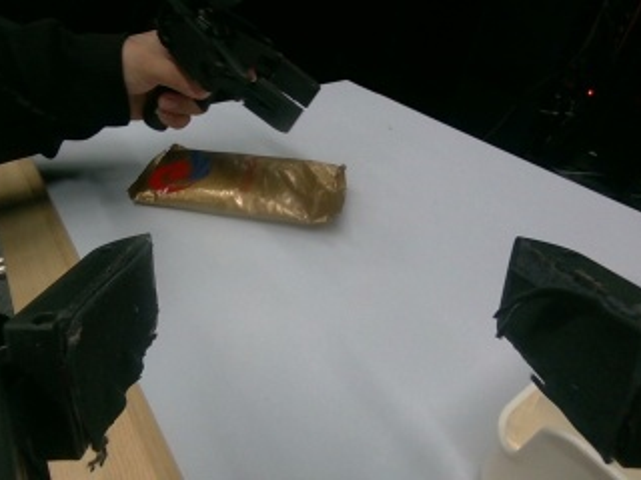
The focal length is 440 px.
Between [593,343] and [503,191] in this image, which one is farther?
[503,191]

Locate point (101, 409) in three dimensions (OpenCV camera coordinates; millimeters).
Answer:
(-35, 27, 67)

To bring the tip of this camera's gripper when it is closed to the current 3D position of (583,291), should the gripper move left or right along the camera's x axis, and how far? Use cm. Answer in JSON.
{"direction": "right", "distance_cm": 4.5}

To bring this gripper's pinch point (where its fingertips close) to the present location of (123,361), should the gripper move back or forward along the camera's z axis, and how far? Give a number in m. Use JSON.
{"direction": "back", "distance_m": 0.038}

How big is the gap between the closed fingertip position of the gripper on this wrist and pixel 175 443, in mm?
170

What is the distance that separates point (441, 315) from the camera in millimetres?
324

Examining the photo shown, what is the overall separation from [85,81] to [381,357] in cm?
32.7

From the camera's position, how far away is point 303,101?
0.388m

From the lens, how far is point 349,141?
1.802ft

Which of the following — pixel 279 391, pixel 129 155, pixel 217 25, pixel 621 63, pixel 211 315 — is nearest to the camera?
pixel 279 391

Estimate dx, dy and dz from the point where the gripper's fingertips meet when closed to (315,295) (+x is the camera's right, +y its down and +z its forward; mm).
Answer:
(-4, 35, 213)

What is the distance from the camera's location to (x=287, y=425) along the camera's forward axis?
0.790 ft

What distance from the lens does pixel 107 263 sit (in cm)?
7.6

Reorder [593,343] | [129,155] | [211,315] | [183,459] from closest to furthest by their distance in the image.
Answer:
[593,343]
[183,459]
[211,315]
[129,155]

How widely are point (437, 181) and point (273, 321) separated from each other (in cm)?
27.4

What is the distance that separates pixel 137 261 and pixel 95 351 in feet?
0.067

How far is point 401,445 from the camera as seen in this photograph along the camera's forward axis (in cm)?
24.0

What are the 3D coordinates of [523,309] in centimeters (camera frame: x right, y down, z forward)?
(4.0, 1.4, 9.1)

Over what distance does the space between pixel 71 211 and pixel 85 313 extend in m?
0.371

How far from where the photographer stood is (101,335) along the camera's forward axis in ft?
0.220

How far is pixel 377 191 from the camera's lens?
458mm

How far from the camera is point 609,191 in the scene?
179.4cm

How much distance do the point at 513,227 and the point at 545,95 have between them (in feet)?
4.767

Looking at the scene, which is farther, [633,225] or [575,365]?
[633,225]

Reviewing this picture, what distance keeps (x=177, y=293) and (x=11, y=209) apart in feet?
0.694

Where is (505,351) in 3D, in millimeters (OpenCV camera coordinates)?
(123, 75, 303)

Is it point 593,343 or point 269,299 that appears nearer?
point 593,343
